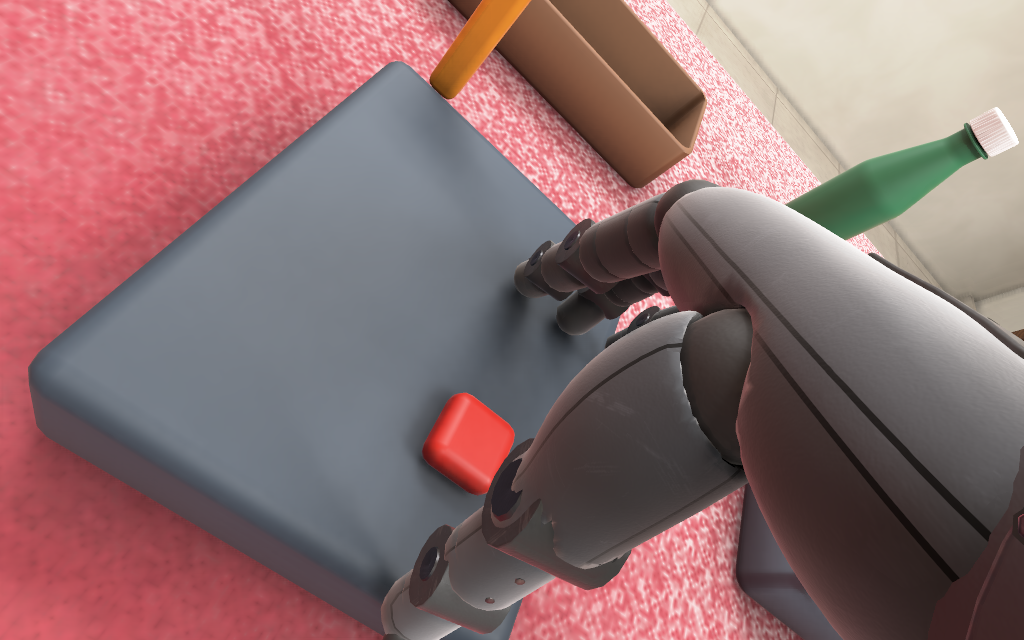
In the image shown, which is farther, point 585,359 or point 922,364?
point 585,359

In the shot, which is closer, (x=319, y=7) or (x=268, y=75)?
(x=268, y=75)

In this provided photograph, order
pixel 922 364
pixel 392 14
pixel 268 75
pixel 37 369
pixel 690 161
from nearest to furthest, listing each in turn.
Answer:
pixel 922 364 → pixel 37 369 → pixel 268 75 → pixel 392 14 → pixel 690 161

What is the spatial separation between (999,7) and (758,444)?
3.622m

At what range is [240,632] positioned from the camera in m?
0.180

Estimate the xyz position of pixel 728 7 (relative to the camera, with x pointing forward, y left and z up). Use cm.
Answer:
(295.3, -113.7, 164.1)

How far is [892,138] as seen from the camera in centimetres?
310.8

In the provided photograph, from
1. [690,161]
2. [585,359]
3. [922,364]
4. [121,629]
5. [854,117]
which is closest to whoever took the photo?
[922,364]

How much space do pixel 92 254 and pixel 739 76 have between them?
3194 millimetres

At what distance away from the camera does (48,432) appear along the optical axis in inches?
6.21

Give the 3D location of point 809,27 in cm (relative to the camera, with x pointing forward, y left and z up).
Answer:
(288.6, -152.7, 150.1)

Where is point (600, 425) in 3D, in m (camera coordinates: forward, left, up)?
(0.090, -0.014, -0.017)

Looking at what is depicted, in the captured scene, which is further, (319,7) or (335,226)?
(319,7)

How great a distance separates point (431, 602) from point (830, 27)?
139.29 inches

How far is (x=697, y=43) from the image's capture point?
598mm

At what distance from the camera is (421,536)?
0.164 metres

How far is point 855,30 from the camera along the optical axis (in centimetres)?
282.4

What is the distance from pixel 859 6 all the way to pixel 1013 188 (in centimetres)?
135.4

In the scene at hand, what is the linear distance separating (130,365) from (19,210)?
0.098 m

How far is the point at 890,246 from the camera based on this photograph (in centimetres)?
329.7

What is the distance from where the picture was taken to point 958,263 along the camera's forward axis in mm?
3464

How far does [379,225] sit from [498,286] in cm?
5.1

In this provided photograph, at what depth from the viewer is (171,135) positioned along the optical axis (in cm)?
22.6
